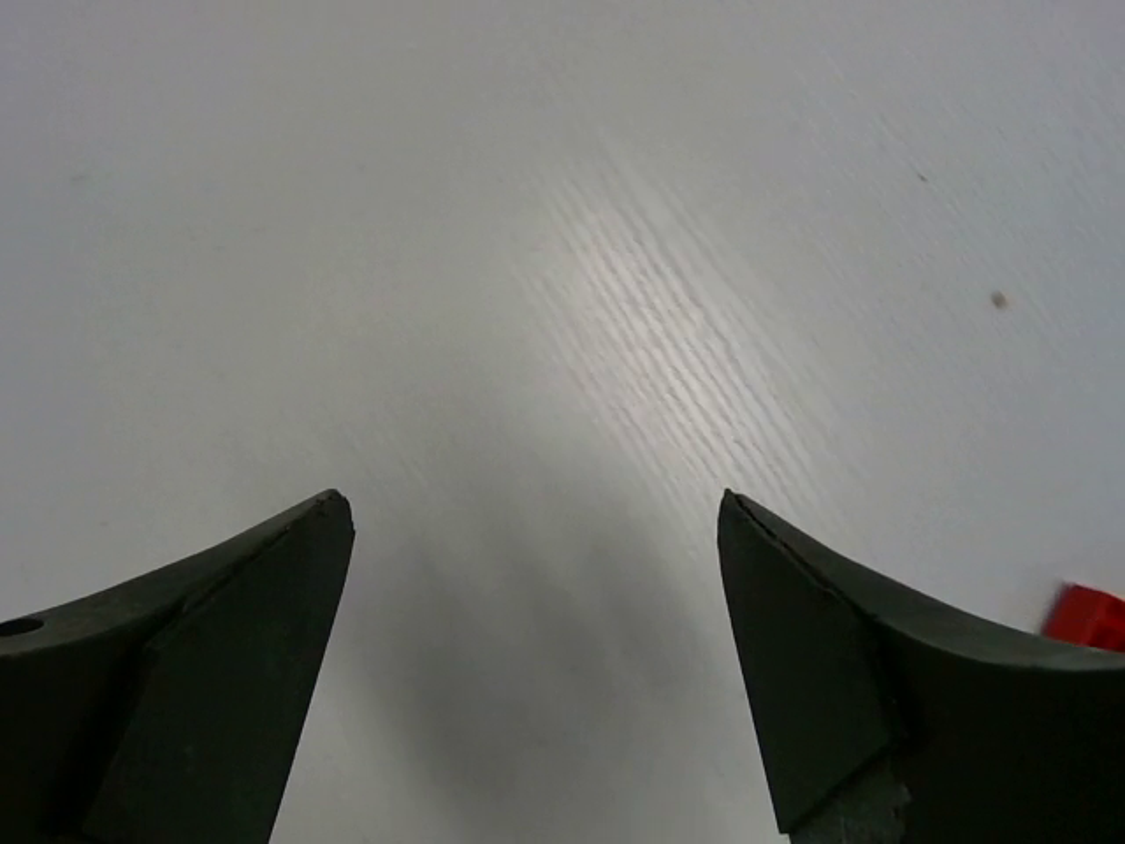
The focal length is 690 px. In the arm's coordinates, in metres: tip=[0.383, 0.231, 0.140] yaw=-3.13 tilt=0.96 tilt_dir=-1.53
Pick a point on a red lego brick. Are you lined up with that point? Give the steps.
Red lego brick: at (1087, 616)
Going straight down, the gripper lands at: (559, 498)
Gap right in the picture ≈ 0.194 m
Gap up in the picture ≈ -0.042 m
Picture right, in the arm's axes = (cos(yaw), sin(yaw)) = (cos(-3.13), sin(-3.13)) = (-1.000, -0.012)
Picture up, in the arm's axes = (-sin(yaw), cos(yaw)) = (0.012, -1.000)
Move = gap right × picture right + gap up × picture up = 0.194 × (-1.000, -0.012) + (-0.042) × (0.012, -1.000) = (-0.195, 0.040) m
Target = tip + move = (0.383, 0.231) + (-0.195, 0.040) = (0.188, 0.271) m
Length of the move = √((-0.195)² + 0.040²) = 0.199 m
Lined up (within 0.02 m)? 0.199 ≥ 0.02, so no
